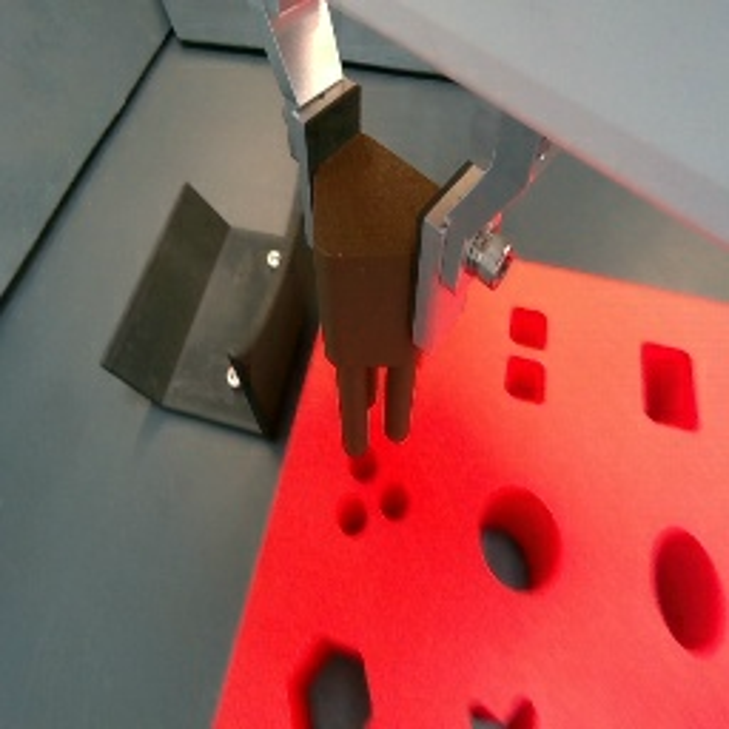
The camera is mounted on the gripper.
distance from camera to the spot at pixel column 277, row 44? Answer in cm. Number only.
12.4
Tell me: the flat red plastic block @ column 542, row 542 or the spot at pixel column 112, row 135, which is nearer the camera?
flat red plastic block @ column 542, row 542
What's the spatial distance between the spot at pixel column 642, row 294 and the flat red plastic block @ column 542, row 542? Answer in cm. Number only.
12.0
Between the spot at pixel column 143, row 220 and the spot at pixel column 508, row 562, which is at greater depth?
spot at pixel column 143, row 220
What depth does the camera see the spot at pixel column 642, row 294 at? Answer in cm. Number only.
24.4
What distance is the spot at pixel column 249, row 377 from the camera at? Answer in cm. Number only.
22.9
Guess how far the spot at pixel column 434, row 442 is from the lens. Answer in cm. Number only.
21.8
